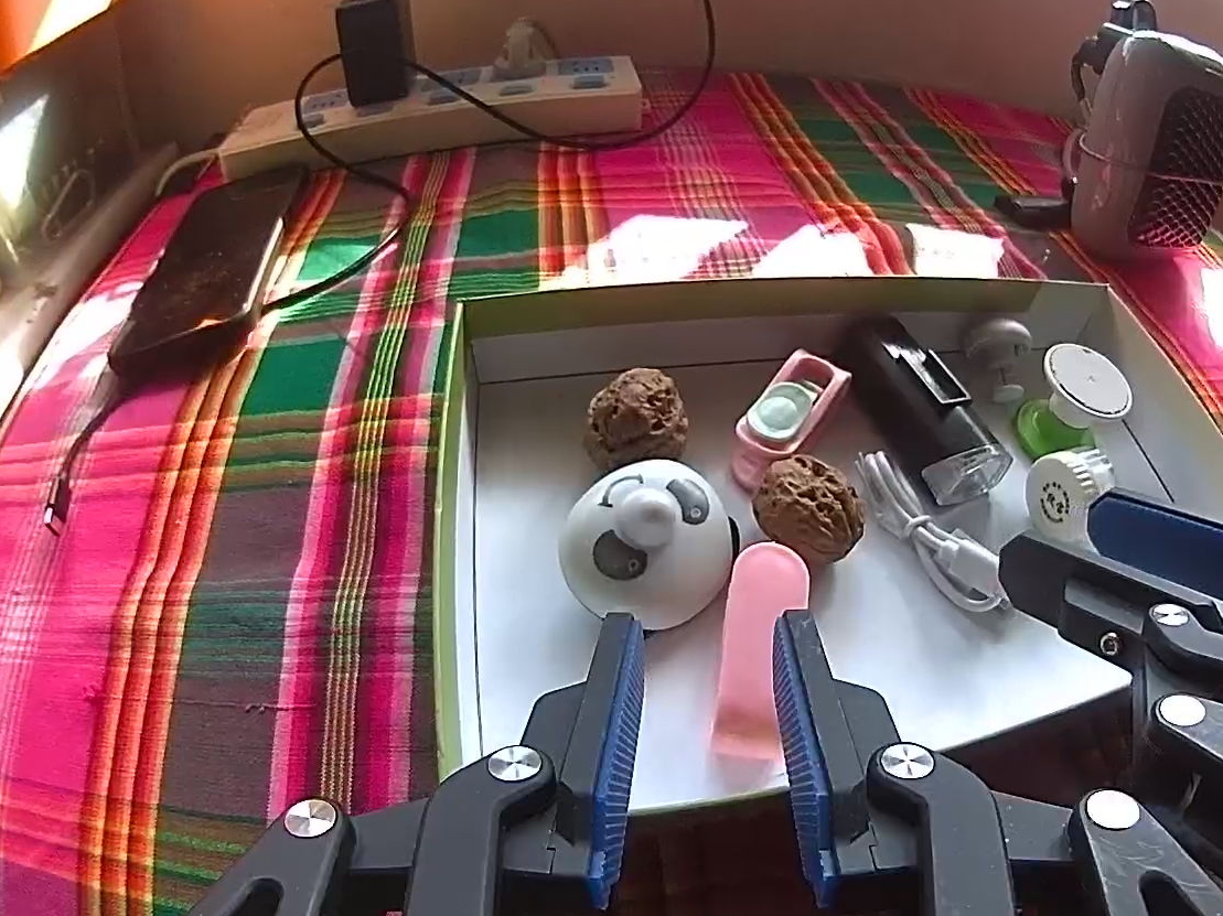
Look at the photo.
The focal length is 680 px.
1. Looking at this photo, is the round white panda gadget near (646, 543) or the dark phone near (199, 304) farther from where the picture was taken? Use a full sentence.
Between the round white panda gadget near (646, 543) and the dark phone near (199, 304), the one lying at greater depth is the dark phone.
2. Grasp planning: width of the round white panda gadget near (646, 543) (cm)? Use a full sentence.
The round white panda gadget near (646, 543) is approximately 4 centimetres in width.
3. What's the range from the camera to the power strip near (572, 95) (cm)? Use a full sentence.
Relative to the camera, the power strip near (572, 95) sits at a depth of 33 centimetres.
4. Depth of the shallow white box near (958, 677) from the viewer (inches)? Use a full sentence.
The shallow white box near (958, 677) is at a depth of 6 inches.
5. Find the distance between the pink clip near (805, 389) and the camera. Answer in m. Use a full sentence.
The pink clip near (805, 389) lies at roughly 0.20 metres from the camera.
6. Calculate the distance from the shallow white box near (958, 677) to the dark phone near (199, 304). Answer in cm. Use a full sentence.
Taking depth into account, the shallow white box near (958, 677) and the dark phone near (199, 304) are 30 centimetres apart.
